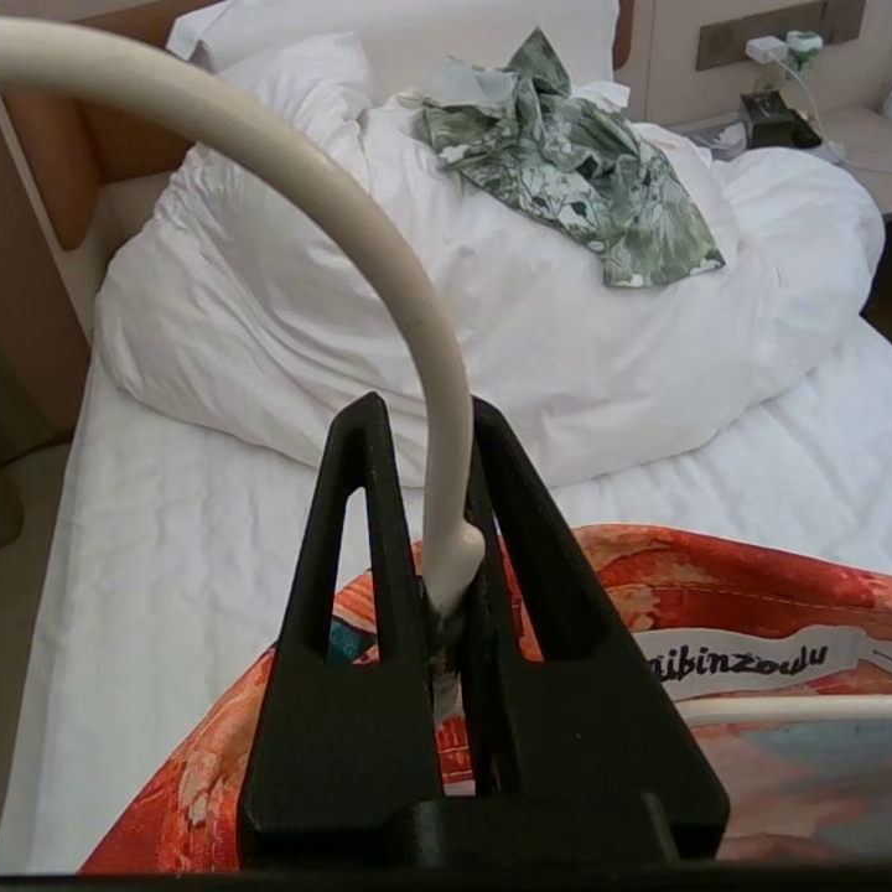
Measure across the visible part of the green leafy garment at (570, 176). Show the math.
True size ≈ 39.0 cm
Opposite edges: (454, 60), (674, 280)
Apparent size = √((674 − 454)² + (280 − 60)²) = 311 px
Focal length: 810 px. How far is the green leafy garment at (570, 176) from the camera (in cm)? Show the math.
Depth = focal length × true size / apparent size = 810 × 39.0 / 311 = 101.6 cm
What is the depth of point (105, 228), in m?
1.589
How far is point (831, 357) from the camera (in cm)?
109.8
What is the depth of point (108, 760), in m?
0.834
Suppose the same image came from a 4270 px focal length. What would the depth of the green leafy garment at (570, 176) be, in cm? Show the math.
Depth = focal length × true size / apparent size = 4270 × 39.0 / 311 = 535.5 cm
